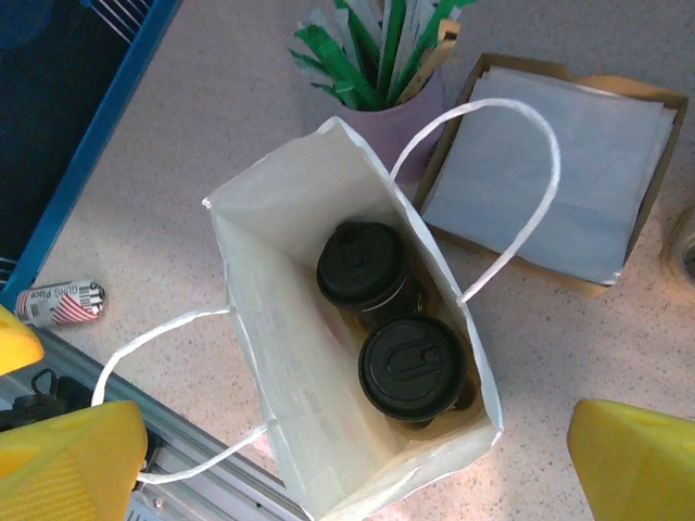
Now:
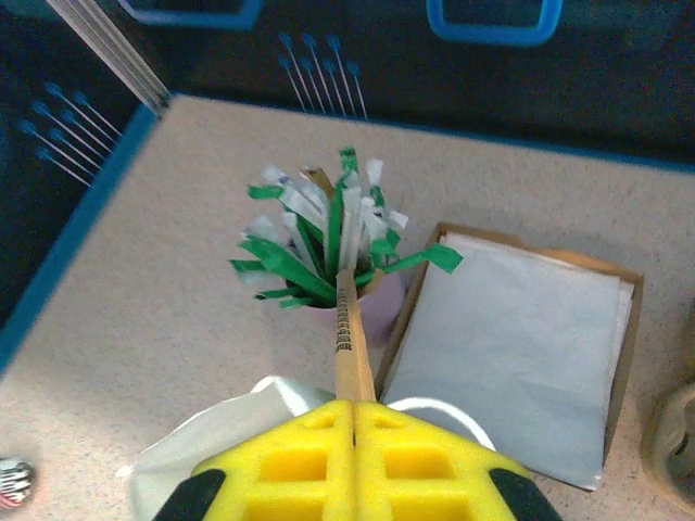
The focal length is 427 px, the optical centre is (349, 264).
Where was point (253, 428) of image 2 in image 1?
[308, 195]
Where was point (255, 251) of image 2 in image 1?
[309, 40]
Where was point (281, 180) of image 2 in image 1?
out of view
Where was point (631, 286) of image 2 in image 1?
[673, 111]
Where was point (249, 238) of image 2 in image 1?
[304, 27]
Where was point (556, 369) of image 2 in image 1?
[587, 191]
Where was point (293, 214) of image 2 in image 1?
[346, 10]
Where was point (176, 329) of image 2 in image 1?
[222, 172]
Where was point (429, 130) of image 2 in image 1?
out of view
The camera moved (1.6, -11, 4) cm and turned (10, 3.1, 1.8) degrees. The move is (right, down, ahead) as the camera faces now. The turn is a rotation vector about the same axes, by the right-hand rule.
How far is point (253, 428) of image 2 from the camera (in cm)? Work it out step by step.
Match in image 1: (308, 195)
Lens distortion: small
Corrected for the turn = (308, 195) rotated by (-10, -3.1, -1.8) degrees = (284, 272)
Shift in y = 272 − 428 = -156 px
Pixels from centre = 272 − 264 = 8 px
Depth = (focal length × move down − pixels from centre × move ahead) ÷ shift = (427 × (-11) − 8 × 4) ÷ (-156) = (-4697 − 32) ÷ (-156) = -4729 ÷ (-156) = 30.3 cm
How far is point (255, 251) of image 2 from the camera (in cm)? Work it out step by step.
Match in image 1: (309, 40)
Lens distortion: small
Corrected for the turn = (309, 40) rotated by (-10, -3.1, -1.8) degrees = (284, 128)
Shift in y = 128 − 251 = -123 px
Pixels from centre = 128 − 264 = -136 px
Depth = (focal length × move down − pixels from centre × move ahead) ÷ shift = (427 × (-11) − (-136) × 4) ÷ (-123) = (-4697 − (-544)) ÷ (-123) = -4153 ÷ (-123) = 33.8 cm
